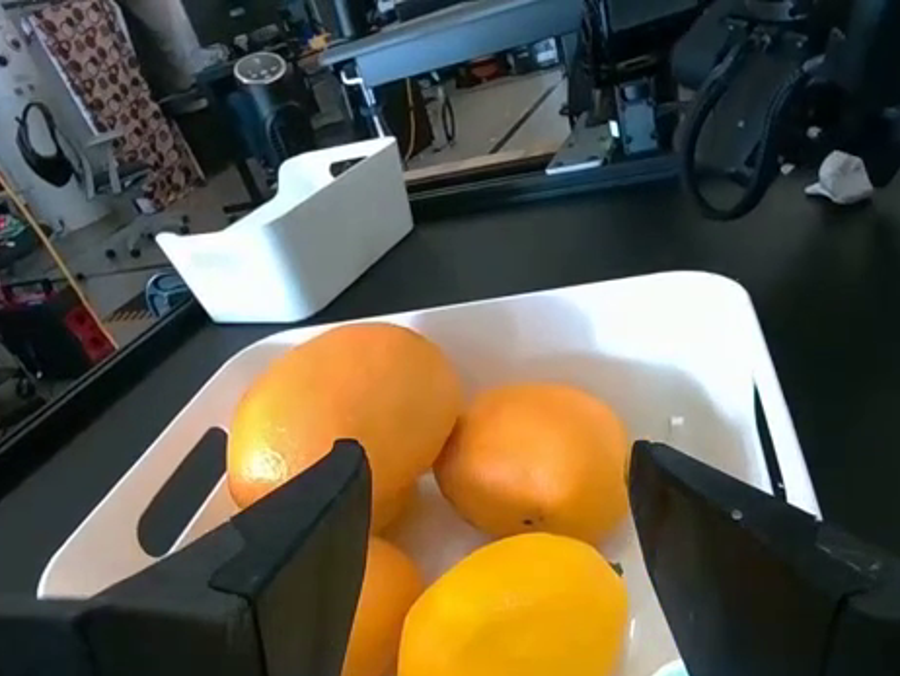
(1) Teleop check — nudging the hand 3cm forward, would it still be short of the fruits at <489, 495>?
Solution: yes
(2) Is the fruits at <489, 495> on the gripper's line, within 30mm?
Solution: no
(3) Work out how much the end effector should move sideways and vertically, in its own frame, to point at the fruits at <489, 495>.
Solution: right by 0.4cm, then down by 5.9cm
